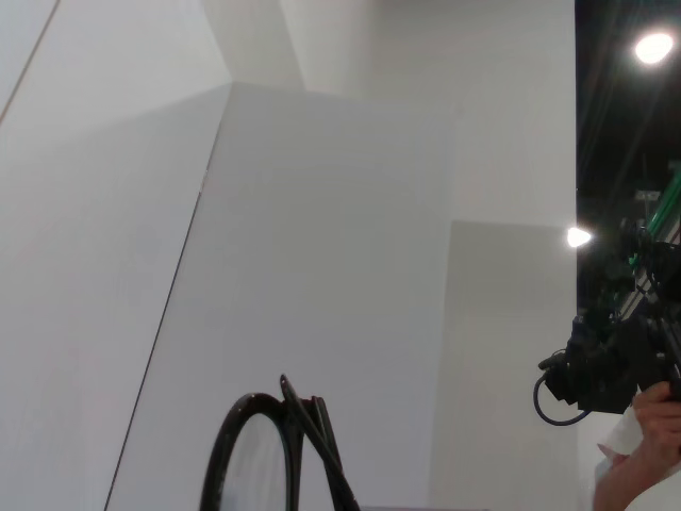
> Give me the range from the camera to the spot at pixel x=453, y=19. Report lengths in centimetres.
268.3 cm
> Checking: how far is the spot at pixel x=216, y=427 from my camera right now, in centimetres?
83.0 cm
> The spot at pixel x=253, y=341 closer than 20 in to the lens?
No
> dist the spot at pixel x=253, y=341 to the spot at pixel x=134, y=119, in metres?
0.328 m
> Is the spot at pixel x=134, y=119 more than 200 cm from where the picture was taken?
No
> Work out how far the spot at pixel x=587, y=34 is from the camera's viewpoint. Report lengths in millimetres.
4419 mm
